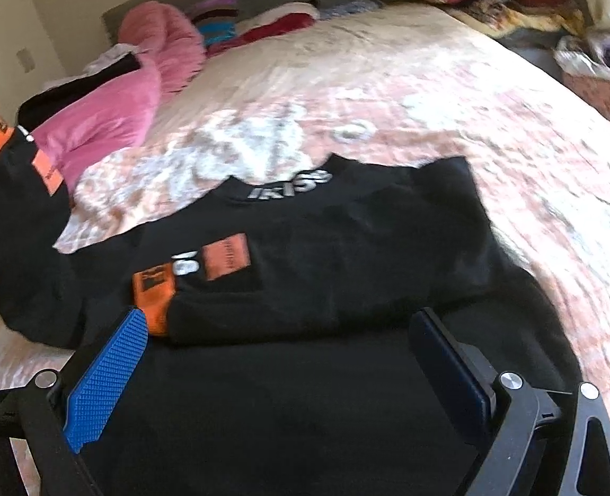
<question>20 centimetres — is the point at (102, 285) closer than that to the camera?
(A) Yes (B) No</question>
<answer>(B) No</answer>
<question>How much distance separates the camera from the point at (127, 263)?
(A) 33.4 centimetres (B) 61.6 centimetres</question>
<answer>(A) 33.4 centimetres</answer>
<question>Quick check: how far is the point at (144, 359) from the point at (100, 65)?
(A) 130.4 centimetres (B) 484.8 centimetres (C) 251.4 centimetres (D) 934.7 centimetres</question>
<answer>(A) 130.4 centimetres</answer>
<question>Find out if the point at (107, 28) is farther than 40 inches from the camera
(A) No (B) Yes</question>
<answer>(B) Yes</answer>
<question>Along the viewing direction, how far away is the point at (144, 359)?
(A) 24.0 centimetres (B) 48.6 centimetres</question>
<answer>(A) 24.0 centimetres</answer>
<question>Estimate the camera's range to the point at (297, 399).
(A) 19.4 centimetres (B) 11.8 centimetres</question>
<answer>(A) 19.4 centimetres</answer>
